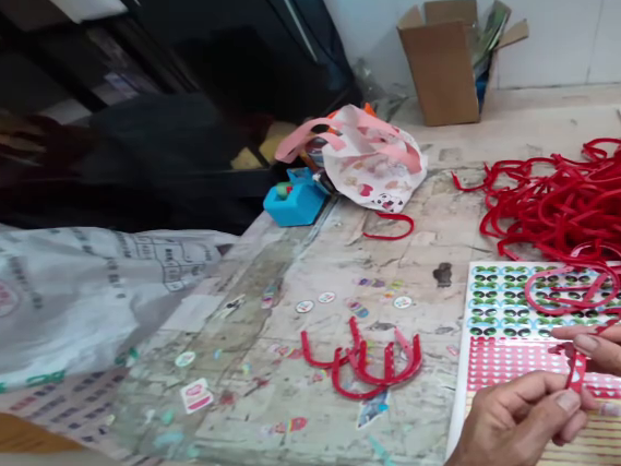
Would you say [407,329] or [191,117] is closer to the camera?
[407,329]

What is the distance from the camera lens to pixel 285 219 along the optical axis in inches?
27.59

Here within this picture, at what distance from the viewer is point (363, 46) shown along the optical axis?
1059 millimetres

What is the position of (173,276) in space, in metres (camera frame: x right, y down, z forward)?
(-0.292, 0.142, 0.990)

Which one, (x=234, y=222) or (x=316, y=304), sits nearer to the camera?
(x=316, y=304)

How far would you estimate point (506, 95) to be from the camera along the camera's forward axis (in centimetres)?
92.6

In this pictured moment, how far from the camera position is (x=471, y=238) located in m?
0.517

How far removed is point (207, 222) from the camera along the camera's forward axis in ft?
3.790

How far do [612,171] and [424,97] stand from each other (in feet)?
1.841

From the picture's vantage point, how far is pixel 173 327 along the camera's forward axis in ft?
2.058

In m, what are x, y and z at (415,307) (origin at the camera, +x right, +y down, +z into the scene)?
(0.136, 0.136, 0.452)

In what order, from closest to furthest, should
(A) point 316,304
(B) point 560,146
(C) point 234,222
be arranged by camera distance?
(A) point 316,304, (B) point 560,146, (C) point 234,222

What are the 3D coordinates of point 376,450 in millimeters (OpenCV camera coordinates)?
(58, 297, 330)

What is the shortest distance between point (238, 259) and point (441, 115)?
2.087 ft

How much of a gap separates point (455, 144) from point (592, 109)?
1.215 feet

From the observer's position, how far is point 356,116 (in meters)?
0.650

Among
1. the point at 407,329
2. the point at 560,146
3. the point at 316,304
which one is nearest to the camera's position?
the point at 407,329

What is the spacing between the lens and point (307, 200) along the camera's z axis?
702 mm

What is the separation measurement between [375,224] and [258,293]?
0.242m

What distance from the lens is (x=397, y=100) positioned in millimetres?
1116

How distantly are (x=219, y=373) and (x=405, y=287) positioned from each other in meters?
0.280

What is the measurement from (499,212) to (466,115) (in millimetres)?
467
